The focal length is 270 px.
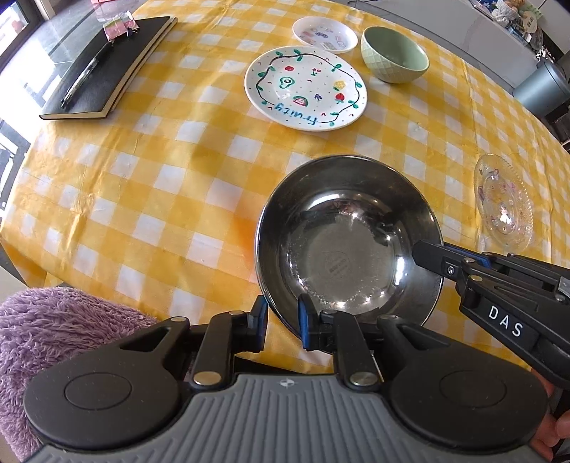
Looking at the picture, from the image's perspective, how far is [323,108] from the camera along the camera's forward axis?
27.5cm

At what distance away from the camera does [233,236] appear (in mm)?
240

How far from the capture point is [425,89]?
31.4 centimetres

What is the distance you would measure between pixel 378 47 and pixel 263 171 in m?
0.25

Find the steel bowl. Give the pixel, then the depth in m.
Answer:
[349,242], 0.179 m

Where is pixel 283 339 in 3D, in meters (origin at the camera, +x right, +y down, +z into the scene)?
(-0.003, 0.091, 0.227)

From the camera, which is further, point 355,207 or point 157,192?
point 157,192

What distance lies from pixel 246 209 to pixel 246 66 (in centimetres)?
19.4

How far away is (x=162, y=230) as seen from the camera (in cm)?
23.4

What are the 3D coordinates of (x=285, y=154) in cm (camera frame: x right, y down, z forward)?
(-0.1, -8.5, 26.3)

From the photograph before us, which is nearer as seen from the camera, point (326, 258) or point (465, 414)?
point (465, 414)

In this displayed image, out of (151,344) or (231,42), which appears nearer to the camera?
(151,344)

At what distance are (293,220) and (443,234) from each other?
20.0cm

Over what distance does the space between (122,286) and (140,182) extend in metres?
0.11

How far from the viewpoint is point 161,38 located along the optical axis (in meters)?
0.28

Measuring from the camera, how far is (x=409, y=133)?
0.29 m

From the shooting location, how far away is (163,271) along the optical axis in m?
0.23

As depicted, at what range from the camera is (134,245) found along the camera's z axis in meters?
0.23
